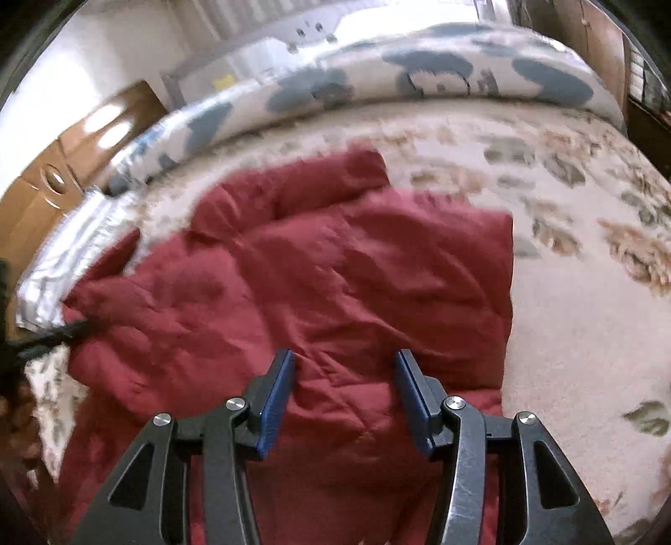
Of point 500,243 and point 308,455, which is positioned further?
point 500,243

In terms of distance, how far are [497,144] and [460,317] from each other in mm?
352

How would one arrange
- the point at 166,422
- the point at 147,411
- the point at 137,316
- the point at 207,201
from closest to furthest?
the point at 166,422, the point at 147,411, the point at 137,316, the point at 207,201

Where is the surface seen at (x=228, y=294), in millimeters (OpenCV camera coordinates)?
(-80, 5, 171)

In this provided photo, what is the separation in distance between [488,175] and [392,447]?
0.324 metres

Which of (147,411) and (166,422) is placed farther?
(147,411)

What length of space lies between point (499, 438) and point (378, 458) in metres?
0.061

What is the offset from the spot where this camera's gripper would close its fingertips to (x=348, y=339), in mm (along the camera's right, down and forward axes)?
(3, -8, 9)

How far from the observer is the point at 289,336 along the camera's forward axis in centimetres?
14.5

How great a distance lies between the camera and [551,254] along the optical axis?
187mm

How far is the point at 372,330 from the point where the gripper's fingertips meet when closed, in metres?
0.022

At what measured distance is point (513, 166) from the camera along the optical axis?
272mm

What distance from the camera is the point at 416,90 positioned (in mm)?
476

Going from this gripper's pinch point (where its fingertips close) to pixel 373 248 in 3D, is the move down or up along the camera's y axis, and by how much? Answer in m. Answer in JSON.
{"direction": "up", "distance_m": 0.060}

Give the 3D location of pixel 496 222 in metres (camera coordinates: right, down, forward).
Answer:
(0.109, -0.045, 0.153)

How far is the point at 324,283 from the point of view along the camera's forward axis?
0.155 m

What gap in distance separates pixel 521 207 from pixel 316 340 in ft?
0.864

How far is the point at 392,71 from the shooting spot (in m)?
0.457

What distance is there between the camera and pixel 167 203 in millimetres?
521

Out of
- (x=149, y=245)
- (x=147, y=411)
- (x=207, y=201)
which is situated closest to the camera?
(x=147, y=411)

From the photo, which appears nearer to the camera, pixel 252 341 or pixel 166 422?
pixel 166 422

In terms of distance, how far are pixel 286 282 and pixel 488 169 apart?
0.301m

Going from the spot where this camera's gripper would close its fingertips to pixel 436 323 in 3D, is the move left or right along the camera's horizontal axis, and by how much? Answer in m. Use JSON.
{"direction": "right", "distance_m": 0.051}

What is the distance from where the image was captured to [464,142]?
0.328 m

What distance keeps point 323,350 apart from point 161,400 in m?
0.126

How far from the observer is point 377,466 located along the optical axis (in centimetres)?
10.0

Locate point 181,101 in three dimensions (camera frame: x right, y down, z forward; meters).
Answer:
(-1.019, -1.190, 1.089)
